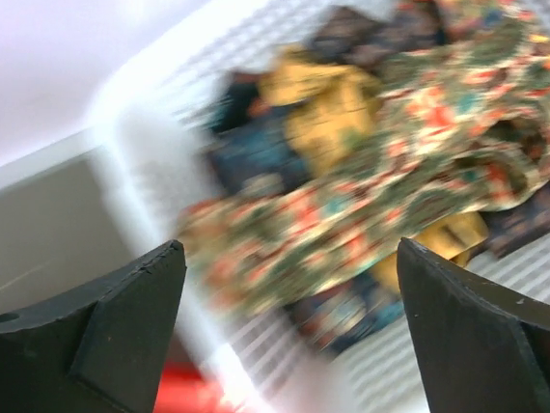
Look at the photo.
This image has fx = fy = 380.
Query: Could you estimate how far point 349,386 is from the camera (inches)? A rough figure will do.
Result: approximately 9 in
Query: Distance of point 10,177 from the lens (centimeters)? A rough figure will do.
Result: approximately 36 cm
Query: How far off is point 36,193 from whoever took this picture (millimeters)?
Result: approximately 357 mm
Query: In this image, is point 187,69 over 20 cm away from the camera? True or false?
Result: true
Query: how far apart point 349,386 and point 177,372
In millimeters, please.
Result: approximately 140 mm
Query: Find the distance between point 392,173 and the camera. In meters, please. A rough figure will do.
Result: approximately 0.23 m
